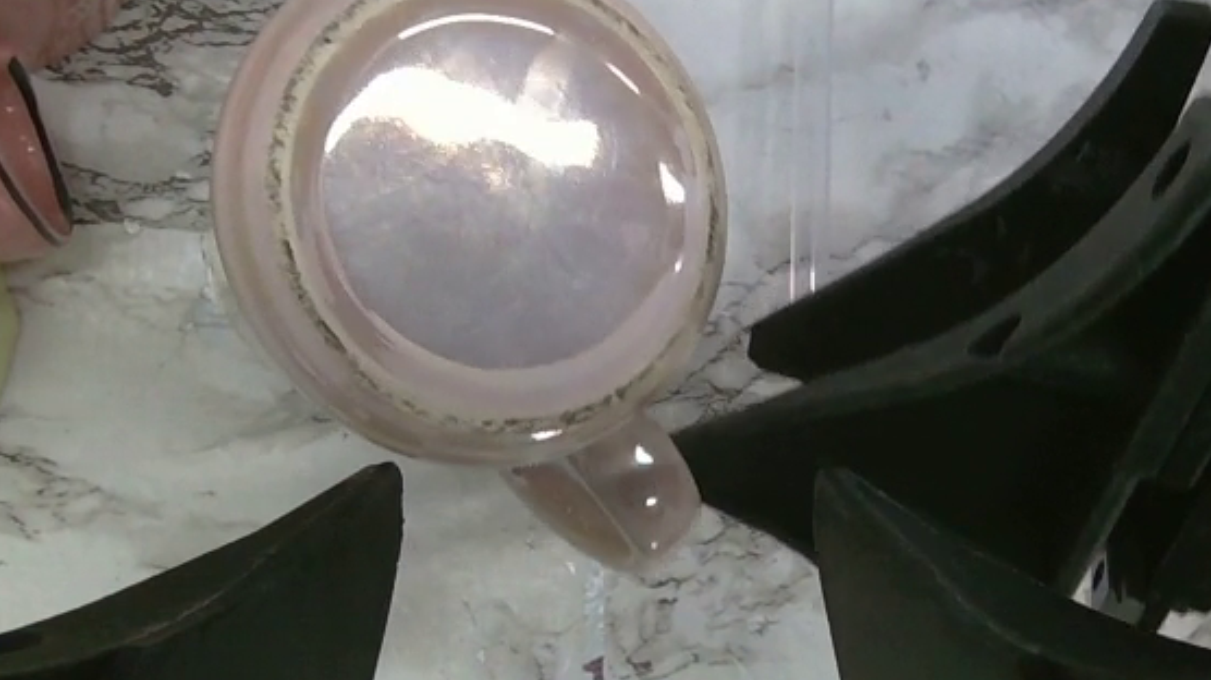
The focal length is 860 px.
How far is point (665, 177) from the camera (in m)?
0.144
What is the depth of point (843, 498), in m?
0.129
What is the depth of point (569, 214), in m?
0.137
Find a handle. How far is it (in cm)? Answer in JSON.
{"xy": [621, 500], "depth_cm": 16.7}
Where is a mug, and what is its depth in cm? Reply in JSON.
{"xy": [471, 181], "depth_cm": 12.9}
